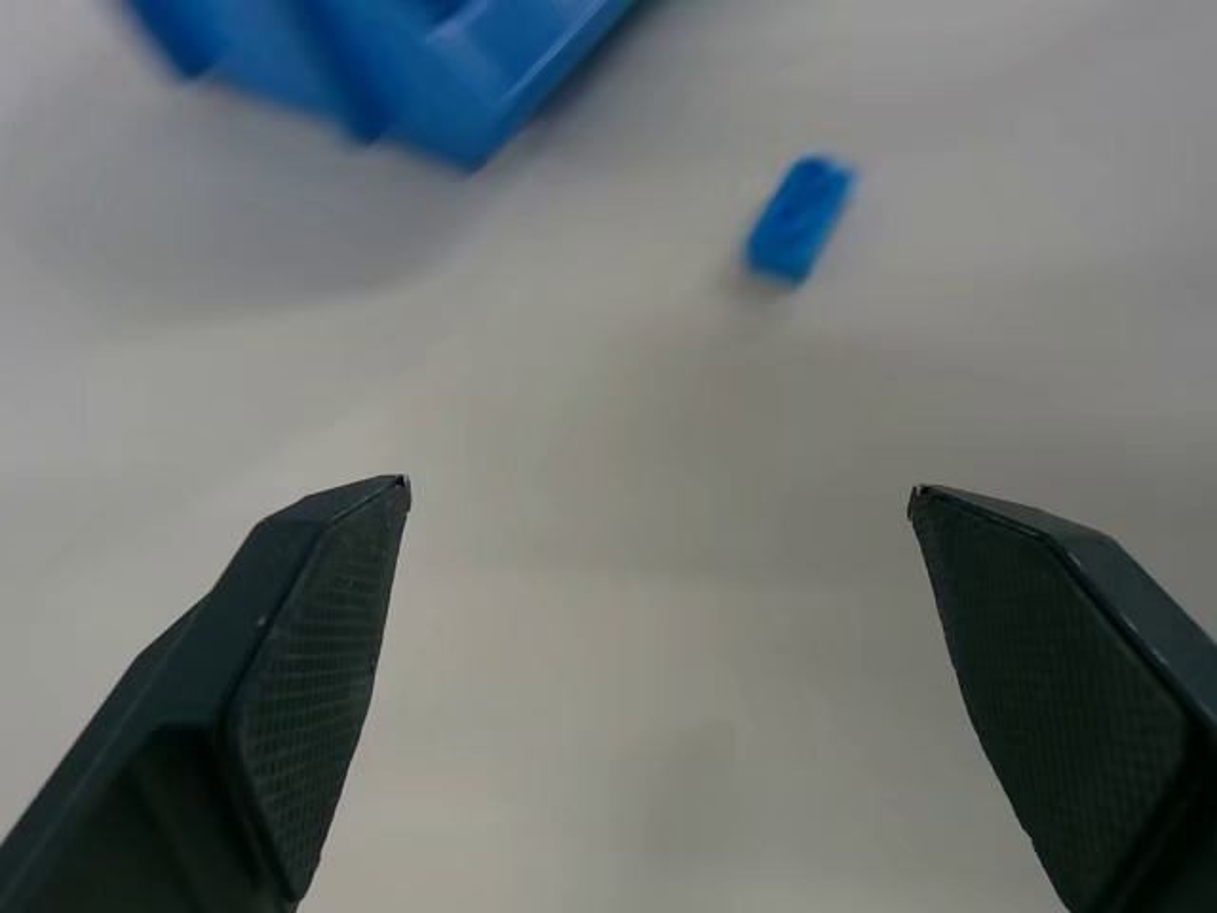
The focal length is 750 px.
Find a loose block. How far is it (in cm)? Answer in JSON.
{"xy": [801, 215], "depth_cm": 18.4}
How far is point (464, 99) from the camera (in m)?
0.194
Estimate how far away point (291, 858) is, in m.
0.065
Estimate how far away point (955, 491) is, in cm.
9.6
